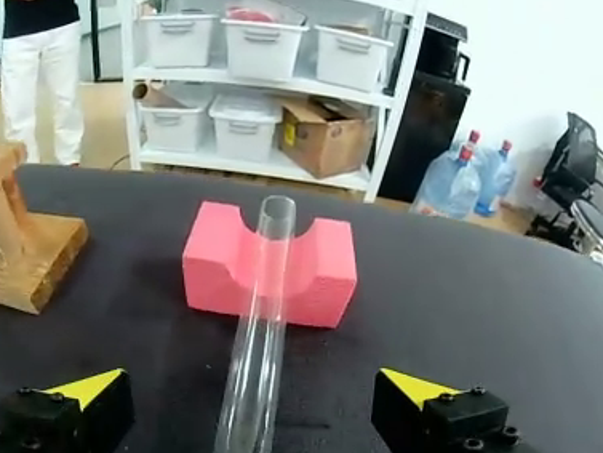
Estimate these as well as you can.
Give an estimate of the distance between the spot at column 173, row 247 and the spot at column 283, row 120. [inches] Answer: 55.6 in.
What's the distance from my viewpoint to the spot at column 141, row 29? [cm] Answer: 107.9 cm.
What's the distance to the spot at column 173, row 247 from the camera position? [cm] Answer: 19.6 cm.
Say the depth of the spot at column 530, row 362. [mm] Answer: 176 mm.
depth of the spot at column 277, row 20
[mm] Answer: 1015 mm.
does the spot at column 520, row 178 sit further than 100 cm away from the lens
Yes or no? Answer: Yes.
